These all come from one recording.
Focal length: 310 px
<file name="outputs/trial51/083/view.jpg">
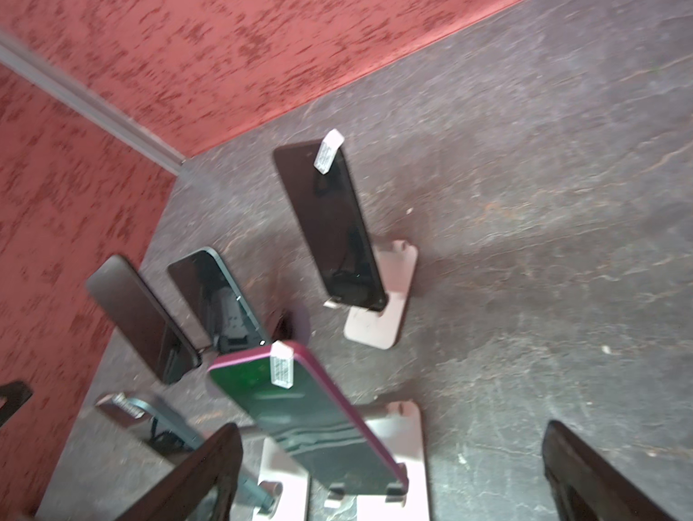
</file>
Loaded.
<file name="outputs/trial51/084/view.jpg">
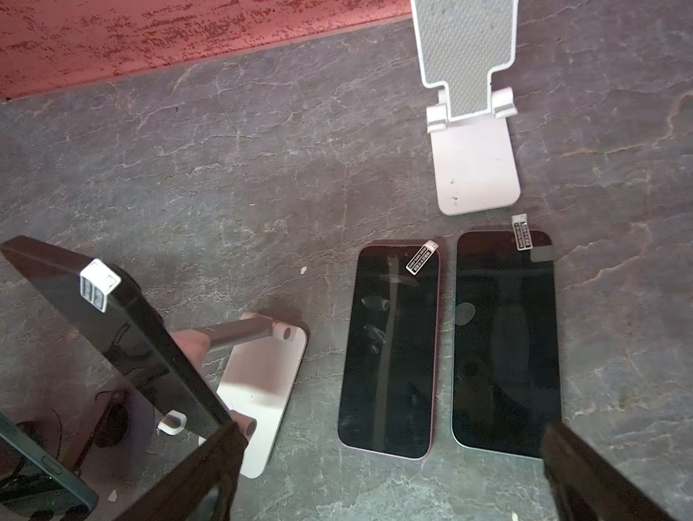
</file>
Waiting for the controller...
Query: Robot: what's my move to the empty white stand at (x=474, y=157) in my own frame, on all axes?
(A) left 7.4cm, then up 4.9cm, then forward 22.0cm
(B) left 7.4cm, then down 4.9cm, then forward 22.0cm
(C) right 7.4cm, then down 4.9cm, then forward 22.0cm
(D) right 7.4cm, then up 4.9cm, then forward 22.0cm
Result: D
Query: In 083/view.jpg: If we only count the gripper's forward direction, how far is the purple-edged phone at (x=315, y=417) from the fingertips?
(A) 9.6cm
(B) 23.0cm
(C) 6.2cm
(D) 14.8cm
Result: C
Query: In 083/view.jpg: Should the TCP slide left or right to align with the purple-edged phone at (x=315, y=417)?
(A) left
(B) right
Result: A
